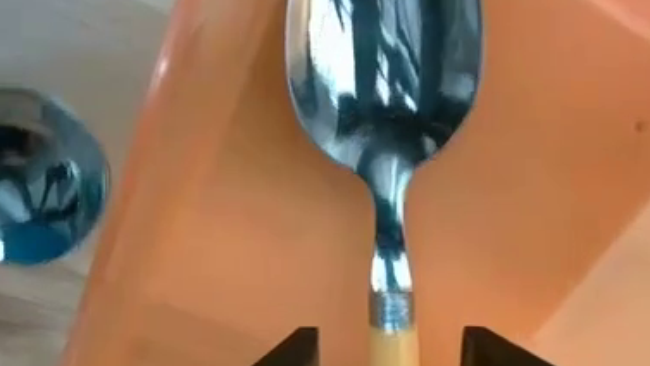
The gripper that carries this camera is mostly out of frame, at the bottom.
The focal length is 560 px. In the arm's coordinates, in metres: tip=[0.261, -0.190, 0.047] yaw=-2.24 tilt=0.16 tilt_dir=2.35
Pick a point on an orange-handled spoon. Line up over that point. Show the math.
Orange-handled spoon: pixel (385, 213)
Spot straight below the gripper: (401, 318)
Gap right in the image ≈ -0.004 m
Gap up in the image ≈ 0.018 m
Image right, in the arm's axes = (cos(yaw), sin(yaw)) = (cos(-2.24), sin(-2.24)) = (-0.620, -0.784)
Image up, in the arm's axes = (-sin(yaw), cos(yaw)) = (0.784, -0.620)
Move = gap right * image right + gap up * image up = -0.004 * (-0.620, -0.784) + 0.018 * (0.784, -0.620) = (0.017, -0.008) m
Goal = tip + move = (0.261, -0.190) + (0.017, -0.008) = (0.278, -0.198) m
Distance to move = sqrt(0.017^2 + (-0.008)^2) = 0.019 m
Lined up already (within 0.02 m)? 0.019 < 0.02, so yes
